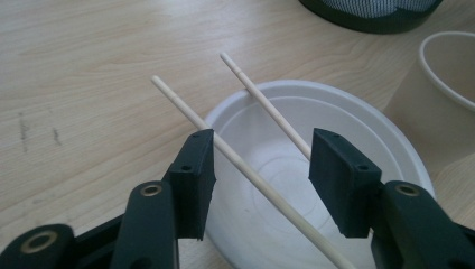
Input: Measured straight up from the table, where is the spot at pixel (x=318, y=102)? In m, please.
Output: 0.043 m.
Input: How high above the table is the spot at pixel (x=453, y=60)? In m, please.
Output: 0.066 m.
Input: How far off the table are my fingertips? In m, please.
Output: 0.068 m.
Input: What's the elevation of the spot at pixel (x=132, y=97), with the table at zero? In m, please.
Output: 0.000 m.
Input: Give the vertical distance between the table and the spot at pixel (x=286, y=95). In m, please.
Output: 0.043 m.
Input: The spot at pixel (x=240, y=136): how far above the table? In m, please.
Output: 0.024 m.
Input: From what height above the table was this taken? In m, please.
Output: 0.165 m.
